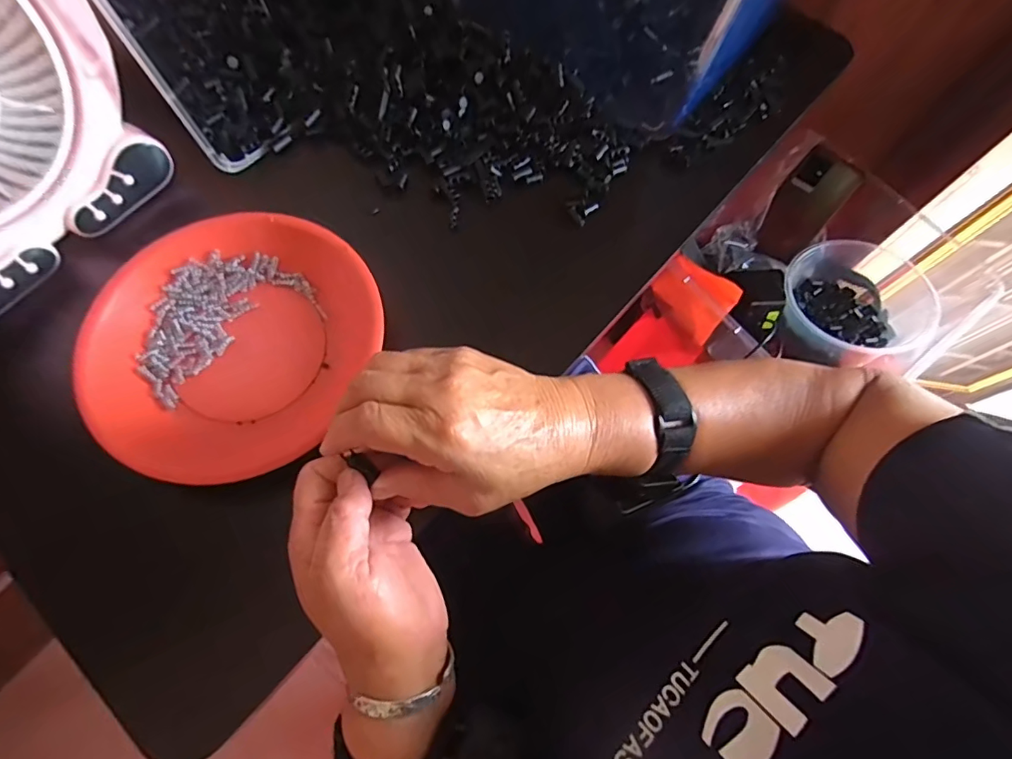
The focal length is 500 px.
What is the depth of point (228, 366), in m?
0.338
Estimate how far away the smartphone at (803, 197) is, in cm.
67.4
